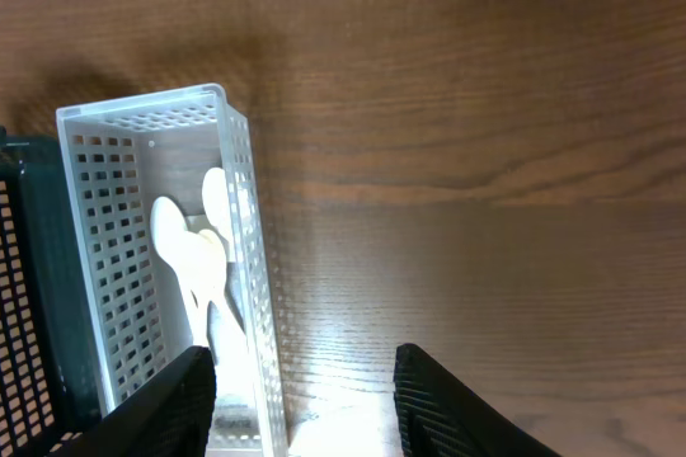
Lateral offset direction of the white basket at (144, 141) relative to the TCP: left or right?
left
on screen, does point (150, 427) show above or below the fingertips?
below
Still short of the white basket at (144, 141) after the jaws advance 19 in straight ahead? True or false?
false
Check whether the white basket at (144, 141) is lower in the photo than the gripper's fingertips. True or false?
false
